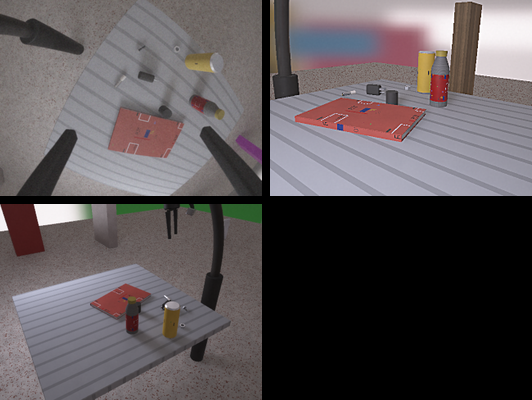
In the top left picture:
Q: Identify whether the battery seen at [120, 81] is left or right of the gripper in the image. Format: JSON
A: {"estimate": "left"}
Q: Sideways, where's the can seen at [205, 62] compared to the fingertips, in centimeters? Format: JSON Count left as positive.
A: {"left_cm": -18.7}
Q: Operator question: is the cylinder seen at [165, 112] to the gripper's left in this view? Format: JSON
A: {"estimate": false}
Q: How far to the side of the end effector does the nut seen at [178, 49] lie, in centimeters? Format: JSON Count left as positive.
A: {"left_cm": -15.0}
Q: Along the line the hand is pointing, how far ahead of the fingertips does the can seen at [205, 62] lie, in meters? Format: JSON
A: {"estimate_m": 0.214}
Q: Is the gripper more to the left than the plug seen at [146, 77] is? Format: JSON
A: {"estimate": true}
